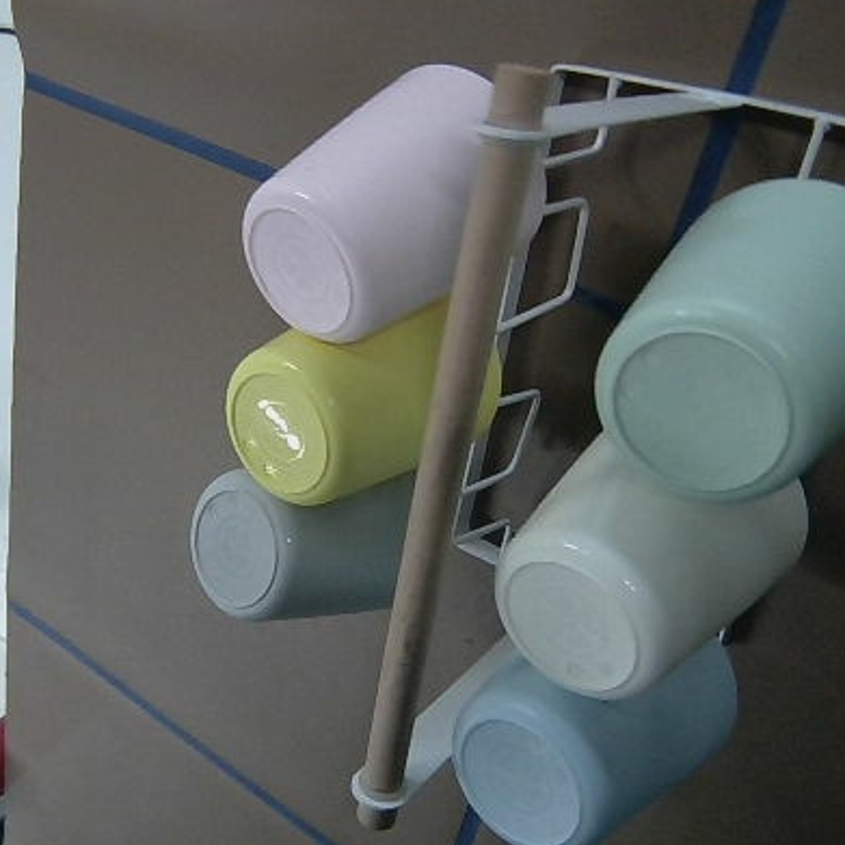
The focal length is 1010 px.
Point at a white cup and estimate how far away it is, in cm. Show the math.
Position in the image: (625, 573)
Edge pixels: (558, 482), (724, 623)
Span in the image = √((724 - 558)² + (623 - 482)²) = 218 px
Actual span ≈ 6.3 cm
Distance = focal length · actual span / span in the image = 1010 · 6.3 / 218 = 29.2 cm
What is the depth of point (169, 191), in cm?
55.7
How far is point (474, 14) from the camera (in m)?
0.425
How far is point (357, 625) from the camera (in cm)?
57.2
